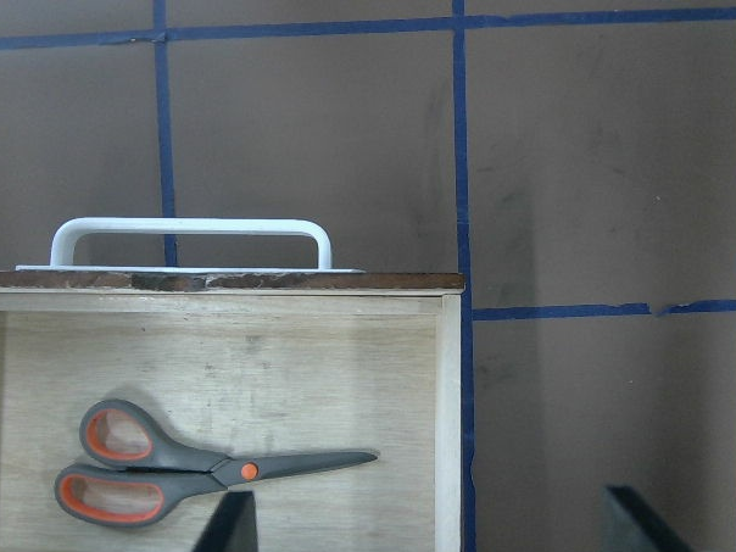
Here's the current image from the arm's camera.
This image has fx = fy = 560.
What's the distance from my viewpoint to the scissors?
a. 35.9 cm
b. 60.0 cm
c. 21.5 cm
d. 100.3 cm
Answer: a.
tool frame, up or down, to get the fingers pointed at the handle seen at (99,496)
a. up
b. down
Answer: b.
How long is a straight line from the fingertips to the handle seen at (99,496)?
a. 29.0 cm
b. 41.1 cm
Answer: a.
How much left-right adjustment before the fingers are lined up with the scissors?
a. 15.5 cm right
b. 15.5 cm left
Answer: b.
